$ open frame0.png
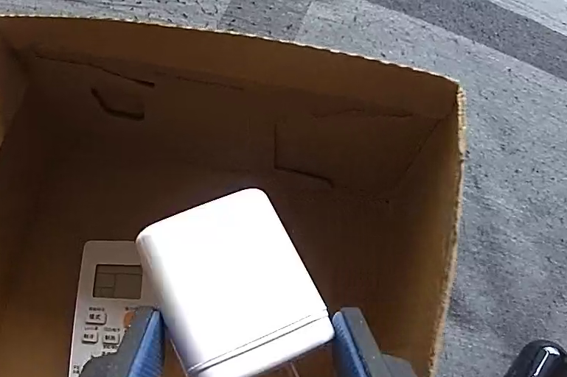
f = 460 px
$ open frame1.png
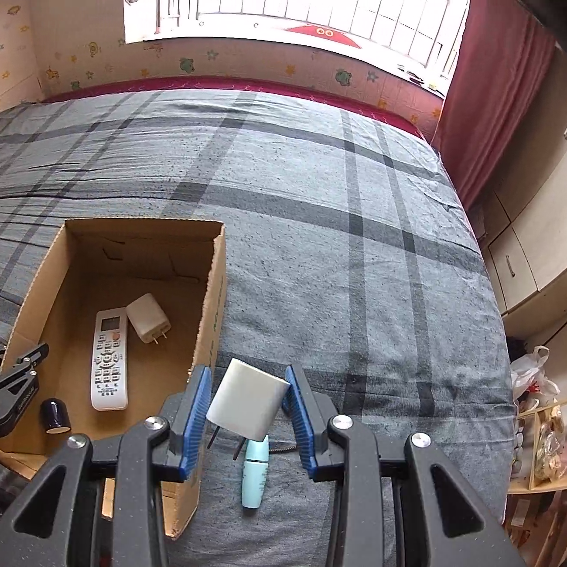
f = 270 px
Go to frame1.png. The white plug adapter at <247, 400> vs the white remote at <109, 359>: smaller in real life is the white plug adapter.
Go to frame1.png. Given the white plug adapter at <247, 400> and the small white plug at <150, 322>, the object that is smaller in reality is the white plug adapter.
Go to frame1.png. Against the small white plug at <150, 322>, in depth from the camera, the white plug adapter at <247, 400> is closer.
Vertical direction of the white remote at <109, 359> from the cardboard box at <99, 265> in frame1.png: down
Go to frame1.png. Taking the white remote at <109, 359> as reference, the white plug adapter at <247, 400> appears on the right side in the photo.
